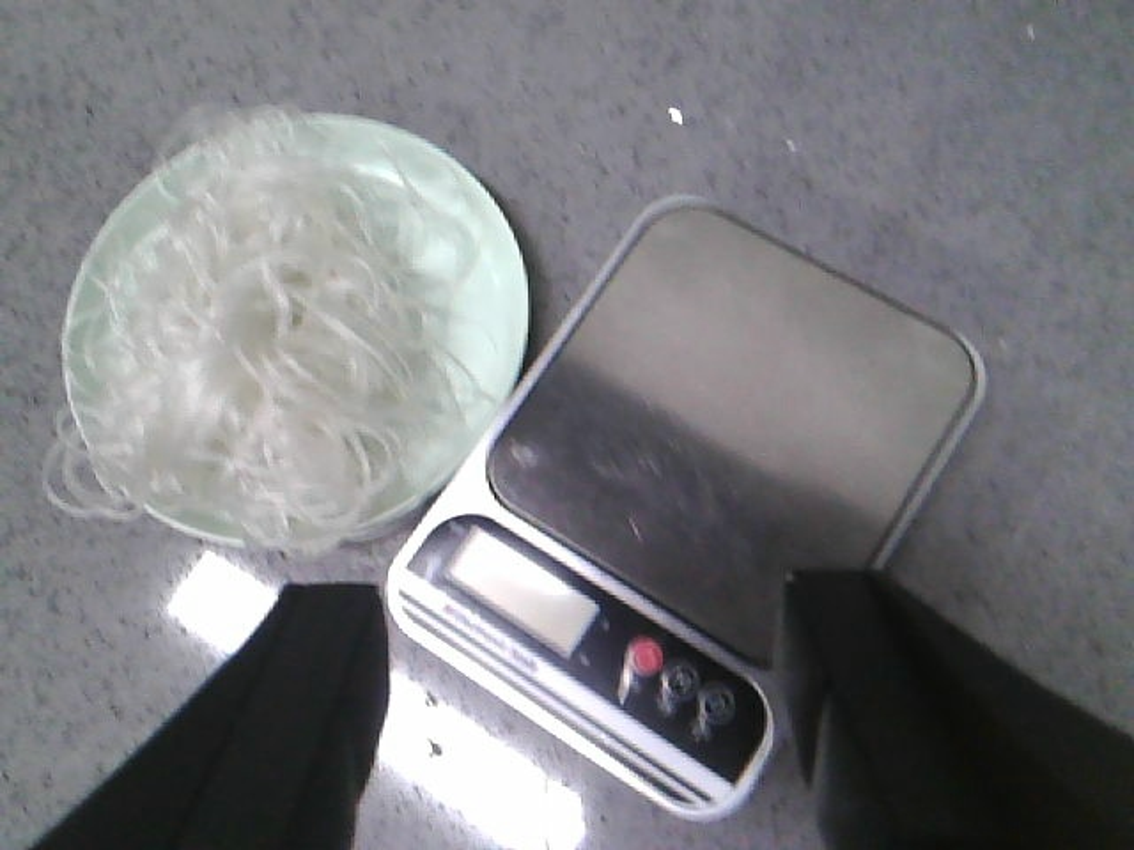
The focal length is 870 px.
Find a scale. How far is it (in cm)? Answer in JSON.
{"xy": [734, 420], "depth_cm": 31.4}
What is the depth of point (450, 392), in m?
0.339
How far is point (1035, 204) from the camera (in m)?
0.369
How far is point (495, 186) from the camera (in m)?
0.378
